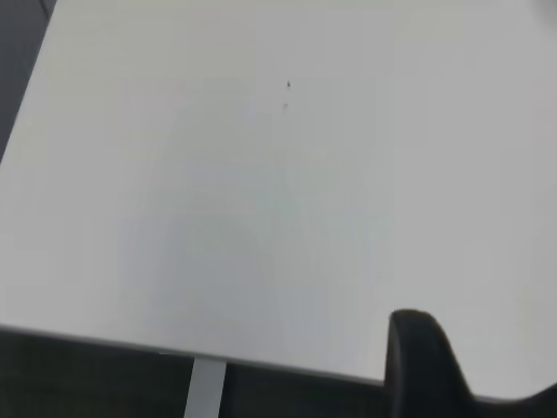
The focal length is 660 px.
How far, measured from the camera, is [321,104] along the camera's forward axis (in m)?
0.56

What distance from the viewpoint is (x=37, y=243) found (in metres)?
0.50

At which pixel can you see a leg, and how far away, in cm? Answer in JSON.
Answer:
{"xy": [202, 404], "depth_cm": 120.5}

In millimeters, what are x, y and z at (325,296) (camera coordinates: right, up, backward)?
(34, -64, -486)

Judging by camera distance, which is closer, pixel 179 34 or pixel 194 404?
pixel 179 34

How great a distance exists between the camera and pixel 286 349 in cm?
47.0

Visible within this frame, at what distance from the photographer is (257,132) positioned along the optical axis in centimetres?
54.6

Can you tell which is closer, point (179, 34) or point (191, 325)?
point (191, 325)

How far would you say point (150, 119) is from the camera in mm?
550

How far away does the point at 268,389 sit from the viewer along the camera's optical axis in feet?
4.05

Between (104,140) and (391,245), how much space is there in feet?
0.81

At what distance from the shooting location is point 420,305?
1.589ft

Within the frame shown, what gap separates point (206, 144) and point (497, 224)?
237 mm

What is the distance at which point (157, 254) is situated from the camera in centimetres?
49.9

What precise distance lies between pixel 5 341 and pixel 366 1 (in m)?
1.00

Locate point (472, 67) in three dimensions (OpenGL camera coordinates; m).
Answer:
(0.166, 0.122, -0.574)

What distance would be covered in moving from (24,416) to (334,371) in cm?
94.0

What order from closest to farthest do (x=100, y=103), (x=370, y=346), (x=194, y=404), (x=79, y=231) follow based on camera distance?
1. (x=370, y=346)
2. (x=79, y=231)
3. (x=100, y=103)
4. (x=194, y=404)
